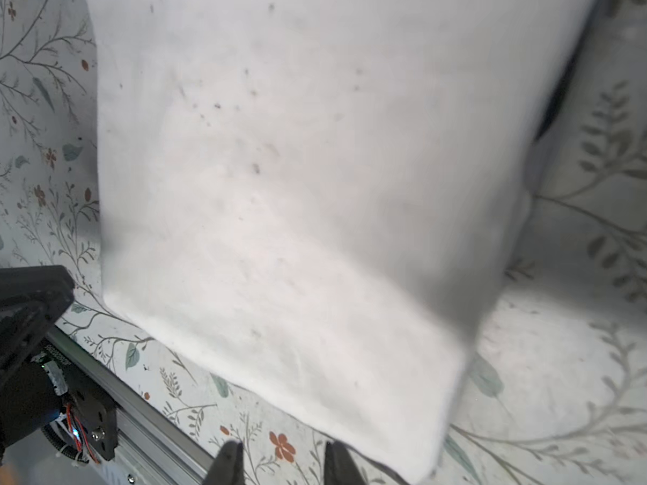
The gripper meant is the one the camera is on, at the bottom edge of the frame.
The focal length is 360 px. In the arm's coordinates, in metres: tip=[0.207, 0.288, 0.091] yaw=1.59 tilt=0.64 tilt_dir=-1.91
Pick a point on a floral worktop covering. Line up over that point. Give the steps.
Floral worktop covering: pixel (630, 456)
Where the gripper would land: (365, 360)
Error right in the image ≈ 0.083 m
Error up in the image ≈ -0.019 m
Image right, in the arm's axes = (cos(yaw), sin(yaw)) = (cos(1.59), sin(1.59)) = (-0.019, 1.000)
Image up, in the arm's axes = (-sin(yaw), cos(yaw)) = (-1.000, -0.019)
Move = error right * image right + error up * image up = 0.083 * (-0.019, 1.000) + (-0.019) * (-1.000, -0.019) = (0.017, 0.083) m
New position = tip + move = (0.207, 0.288) + (0.017, 0.083) = (0.224, 0.371) m
Distance to move = sqrt(0.017^2 + 0.083^2) = 0.085 m
Lined up already (within 0.02 m)? 0.085 >= 0.02, so no
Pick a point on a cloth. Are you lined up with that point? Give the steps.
Cloth: pixel (325, 87)
Where the gripper would land: (365, 360)
Error right in the image ≈ -0.015 m
Error up in the image ≈ 0.092 m
Image right, in the arm's axes = (cos(yaw), sin(yaw)) = (cos(1.59), sin(1.59)) = (-0.019, 1.000)
Image up, in the arm's axes = (-sin(yaw), cos(yaw)) = (-1.000, -0.019)
Move = error right * image right + error up * image up = -0.015 * (-0.019, 1.000) + 0.092 * (-1.000, -0.019) = (-0.092, -0.017) m
New position = tip + move = (0.207, 0.288) + (-0.092, -0.017) = (0.115, 0.271) m
Distance to move = sqrt((-0.092)^2 + (-0.017)^2) = 0.094 m
Lined up (within 0.02 m)? 0.094 >= 0.02, so no
